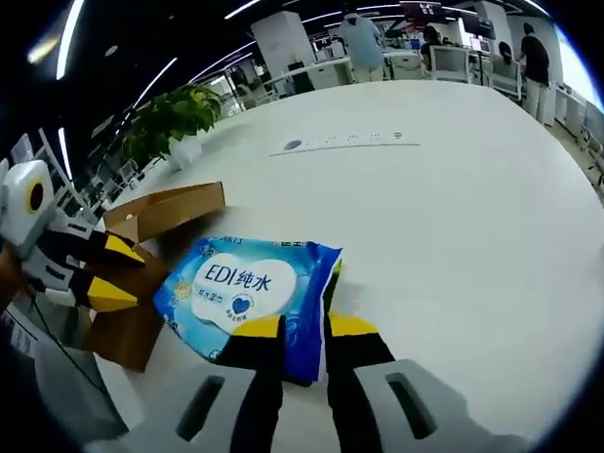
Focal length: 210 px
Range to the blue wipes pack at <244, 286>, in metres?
0.158 metres
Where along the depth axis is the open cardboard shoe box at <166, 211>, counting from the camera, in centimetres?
20.7 centimetres
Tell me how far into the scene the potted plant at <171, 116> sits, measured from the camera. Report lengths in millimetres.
475 millimetres
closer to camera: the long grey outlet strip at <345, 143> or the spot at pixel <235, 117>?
the long grey outlet strip at <345, 143>
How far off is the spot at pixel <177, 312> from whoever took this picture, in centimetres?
15.7 centimetres
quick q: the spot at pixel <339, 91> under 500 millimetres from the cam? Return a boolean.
false
